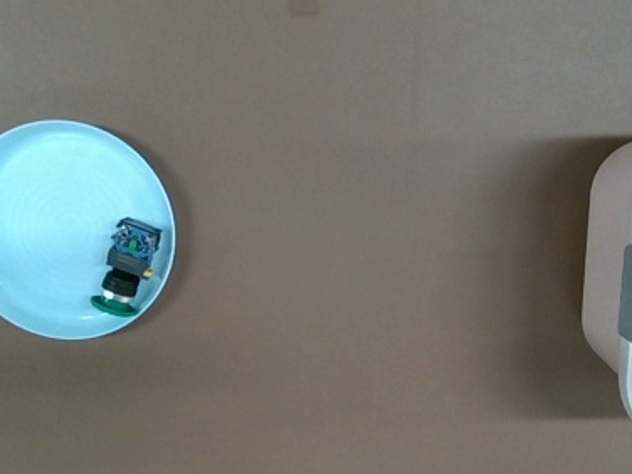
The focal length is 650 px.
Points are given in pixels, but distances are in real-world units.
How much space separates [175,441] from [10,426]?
15.1cm

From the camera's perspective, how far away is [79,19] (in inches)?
20.74

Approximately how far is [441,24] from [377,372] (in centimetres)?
30.0

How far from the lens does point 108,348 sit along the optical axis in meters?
0.570

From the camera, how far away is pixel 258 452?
0.589m

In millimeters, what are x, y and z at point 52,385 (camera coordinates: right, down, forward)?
(-237, 134, 574)

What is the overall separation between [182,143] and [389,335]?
0.796 ft

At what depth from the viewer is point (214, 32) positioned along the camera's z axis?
53.1 centimetres

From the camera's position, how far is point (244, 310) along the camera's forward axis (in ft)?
1.865

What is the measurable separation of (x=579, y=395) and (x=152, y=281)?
396mm

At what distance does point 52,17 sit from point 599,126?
456mm

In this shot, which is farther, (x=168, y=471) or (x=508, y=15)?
(x=168, y=471)

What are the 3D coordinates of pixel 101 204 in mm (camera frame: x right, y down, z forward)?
(-182, -27, 551)

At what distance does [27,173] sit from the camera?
0.545 metres

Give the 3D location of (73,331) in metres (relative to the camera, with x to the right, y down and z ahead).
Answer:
(-0.209, 0.082, 0.552)

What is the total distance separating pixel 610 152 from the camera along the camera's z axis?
0.554m

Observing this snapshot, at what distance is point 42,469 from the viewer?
586 mm

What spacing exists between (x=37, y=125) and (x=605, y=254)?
45.7 centimetres

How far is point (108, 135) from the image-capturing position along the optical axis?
528 mm

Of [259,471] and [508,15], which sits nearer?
[508,15]

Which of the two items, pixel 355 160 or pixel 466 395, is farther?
pixel 466 395
